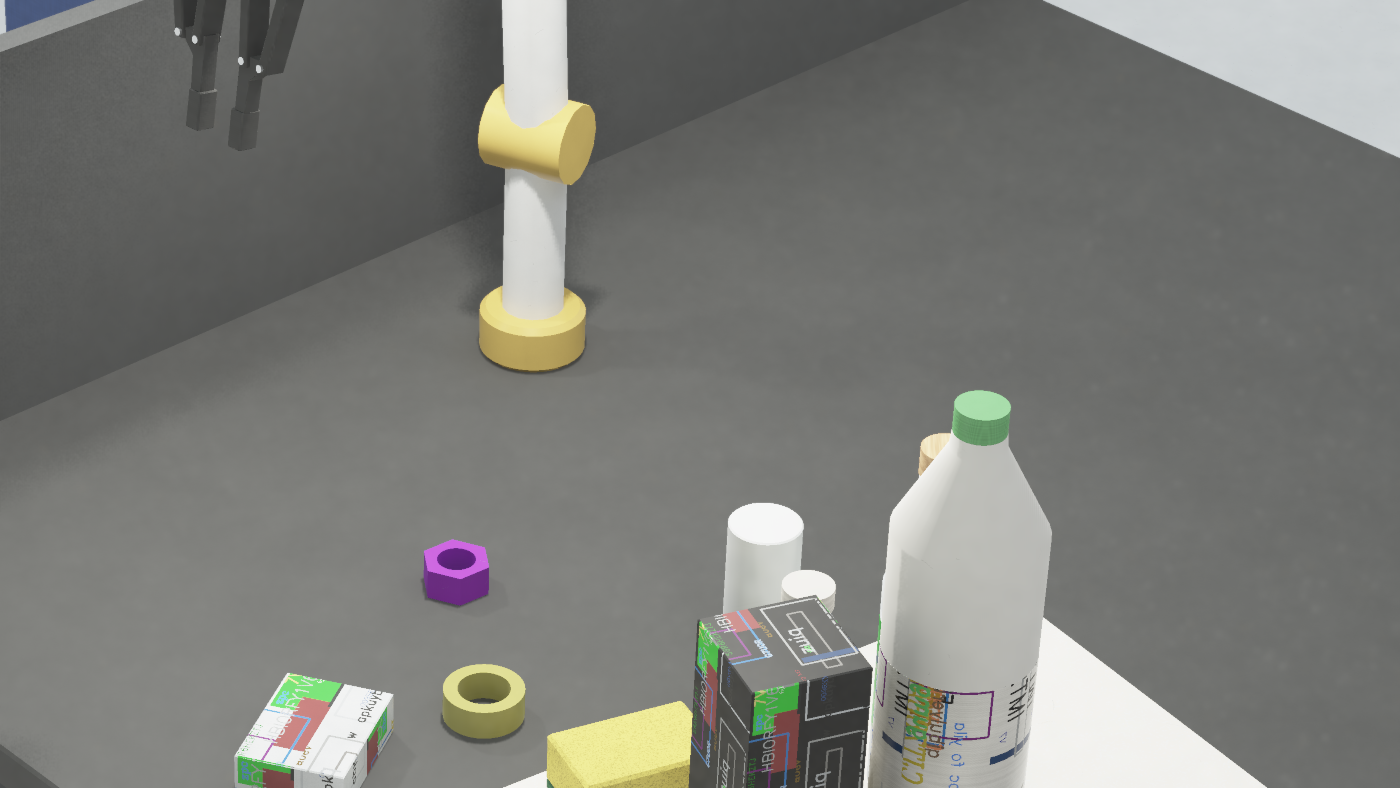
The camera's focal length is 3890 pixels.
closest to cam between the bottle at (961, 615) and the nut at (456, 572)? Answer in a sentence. Of the bottle at (961, 615) and the nut at (456, 572), the shallower in depth is the bottle.
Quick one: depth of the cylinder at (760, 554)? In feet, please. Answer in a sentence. The camera is separated from the cylinder at (760, 554) by 7.8 feet.
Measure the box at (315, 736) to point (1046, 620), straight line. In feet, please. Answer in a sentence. In the real scene, the box at (315, 736) and point (1046, 620) are separated by 1.6 feet, point to point.
